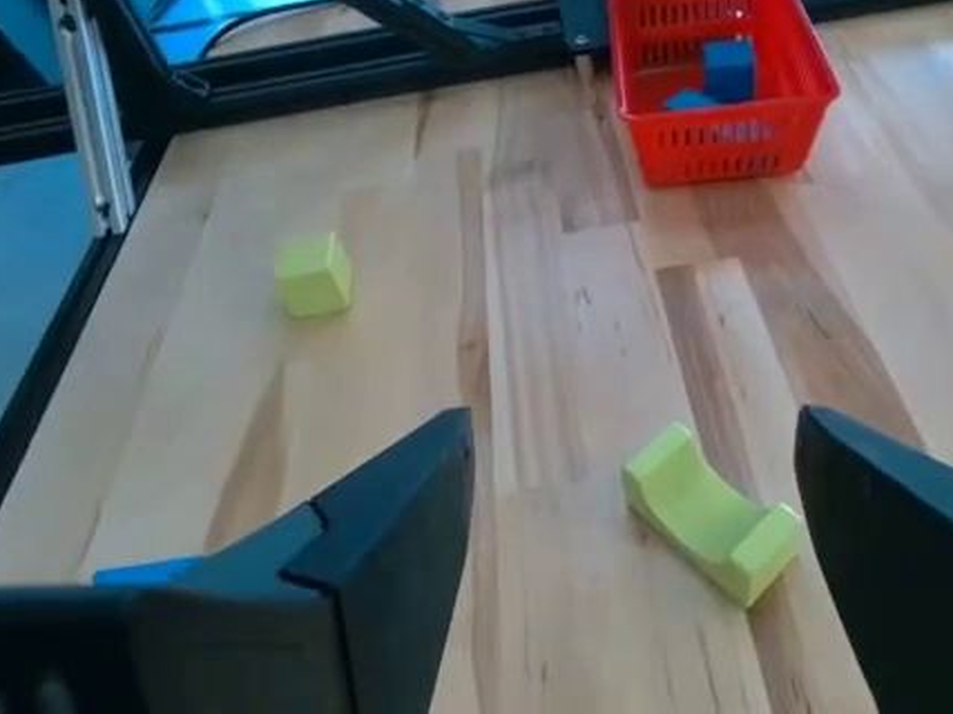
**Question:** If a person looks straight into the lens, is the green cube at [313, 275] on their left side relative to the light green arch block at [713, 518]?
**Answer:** no

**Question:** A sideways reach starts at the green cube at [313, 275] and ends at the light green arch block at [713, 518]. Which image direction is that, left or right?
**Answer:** right

